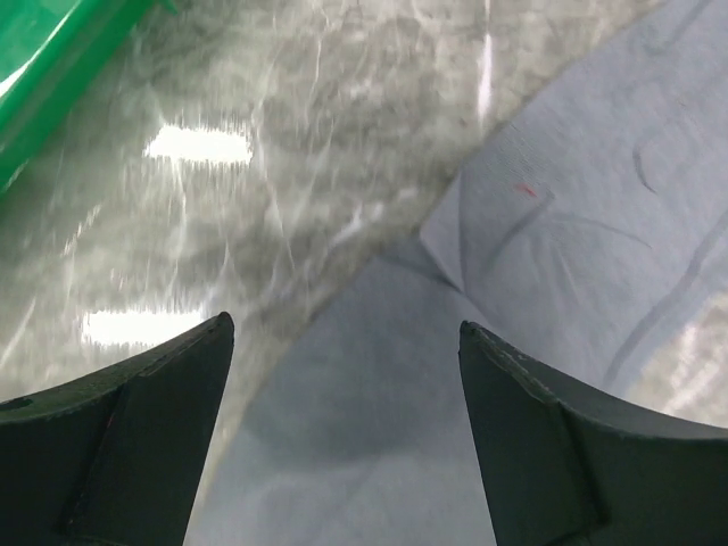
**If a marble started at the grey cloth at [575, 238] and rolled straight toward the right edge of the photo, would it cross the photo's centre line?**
no

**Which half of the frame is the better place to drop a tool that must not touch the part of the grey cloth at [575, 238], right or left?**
left

